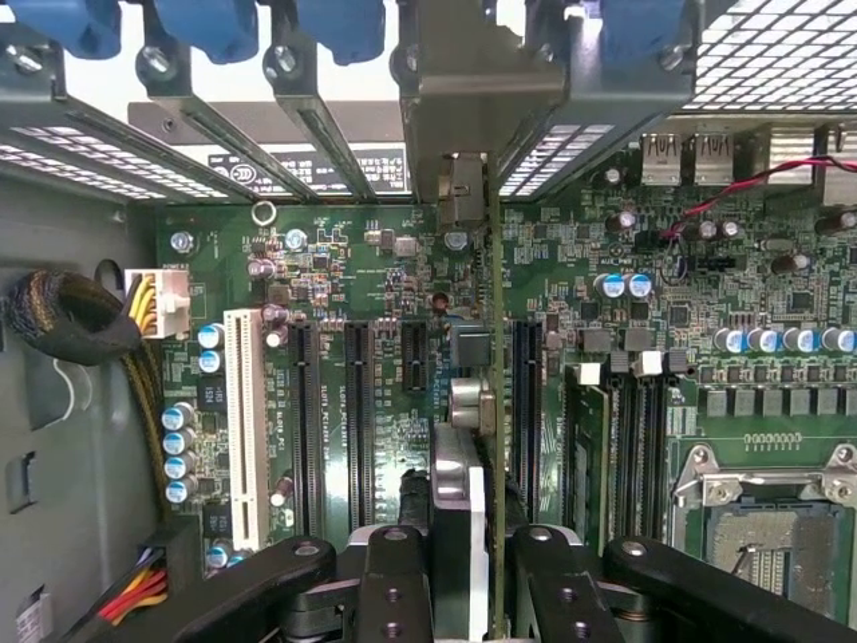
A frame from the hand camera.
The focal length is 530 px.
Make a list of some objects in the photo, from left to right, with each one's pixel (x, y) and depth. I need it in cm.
1. black braided cable: [67, 316], 13.7 cm
2. red wire: [118, 604], 15.8 cm
3. white power connector: [172, 298], 17.6 cm
4. red wire: [674, 231], 17.2 cm
5. green computer motherboard: [687, 395], 19.7 cm

